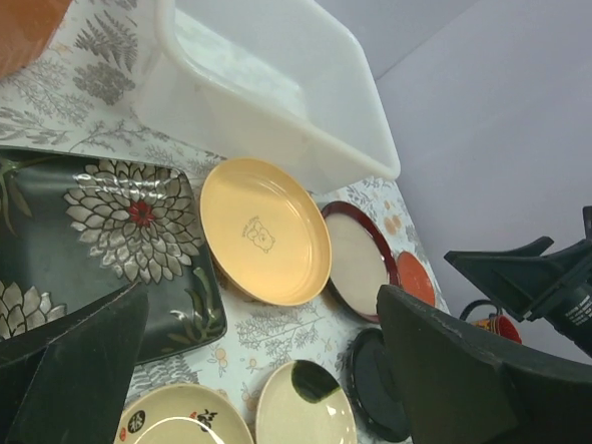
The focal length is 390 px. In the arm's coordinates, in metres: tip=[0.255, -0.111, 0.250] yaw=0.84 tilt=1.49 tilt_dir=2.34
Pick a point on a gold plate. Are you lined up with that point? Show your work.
Gold plate: pixel (263, 225)
Spot straight below the gripper: (65, 394)
Gap right in the image ≈ 0.176 m
Gap up in the image ≈ 0.233 m
Image right, in the arm's axes = (cos(yaw), sin(yaw)) = (cos(0.84), sin(0.84)) = (0.667, 0.745)
Image up, in the arm's axes = (-sin(yaw), cos(yaw)) = (-0.745, 0.667)
Move = gap right × image right + gap up × image up = 0.176 × (0.667, 0.745) + 0.233 × (-0.745, 0.667) = (-0.056, 0.287) m
Target = tip + move = (0.255, -0.111) + (-0.056, 0.287) = (0.199, 0.176) m
Length of the move = √((-0.056)² + 0.287²) = 0.292 m
Lined up (within 0.02 m)? 0.292 ≥ 0.02, so no
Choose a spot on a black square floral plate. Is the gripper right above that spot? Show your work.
Black square floral plate: pixel (78, 226)
Spot straight below the gripper: (65, 394)
Gap right in the image ≈ -0.030 m (measured in the arm's xy plane; from this camera angle, the point appears right of the landing spot)
Gap up in the image ≈ 0.135 m
Image right, in the arm's axes = (cos(yaw), sin(yaw)) = (cos(0.84), sin(0.84)) = (0.667, 0.745)
Image up, in the arm's axes = (-sin(yaw), cos(yaw)) = (-0.745, 0.667)
Move = gap right × image right + gap up × image up = -0.030 × (0.667, 0.745) + 0.135 × (-0.745, 0.667) = (-0.121, 0.068) m
Target = tip + move = (0.255, -0.111) + (-0.121, 0.068) = (0.134, -0.043) m
Length of the move = √((-0.121)² + 0.068²) = 0.139 m
Lined up (within 0.02 m)? 0.139 ≥ 0.02, so no
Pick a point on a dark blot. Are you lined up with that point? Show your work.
Dark blot: pixel (312, 381)
Spot straight below the gripper: (65, 394)
Gap right in the image ≈ 0.259 m
Gap up in the image ≈ 0.053 m
Image right, in the arm's axes = (cos(yaw), sin(yaw)) = (cos(0.84), sin(0.84)) = (0.667, 0.745)
Image up, in the arm's axes = (-sin(yaw), cos(yaw)) = (-0.745, 0.667)
Move = gap right × image right + gap up × image up = 0.259 × (0.667, 0.745) + 0.053 × (-0.745, 0.667) = (0.133, 0.228) m
Target = tip + move = (0.255, -0.111) + (0.133, 0.228) = (0.388, 0.117) m
Length of the move = √(0.133² + 0.228²) = 0.264 m
Lined up (within 0.02 m)? 0.264 ≥ 0.02, so no
